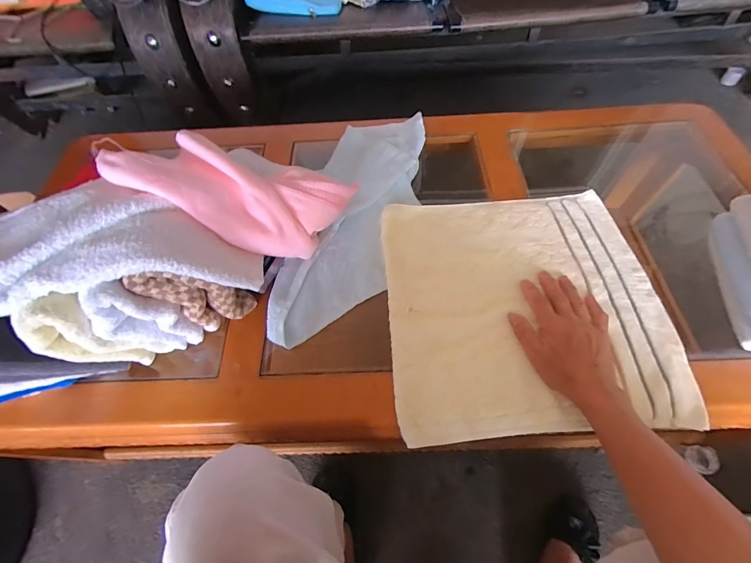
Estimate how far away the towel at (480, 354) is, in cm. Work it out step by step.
Endpoints: (390, 339), (682, 341)
Actual size ≈ 38.7 cm
Apparent size = √((682 − 390)² + (341 − 339)²) = 292 px
Focal length ≈ 340 px
Depth = focal length × actual size / apparent size = 340 × 38.7 / 292 = 45.1 cm
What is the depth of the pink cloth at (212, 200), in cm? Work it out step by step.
Endpoints: (99, 151), (328, 226)
Actual size ≈ 29.8 cm
Apparent size = √((328 − 99)² + (226 − 151)²) = 241 px
Depth = focal length × actual size / apparent size = 340 × 29.8 / 241 = 42.0 cm
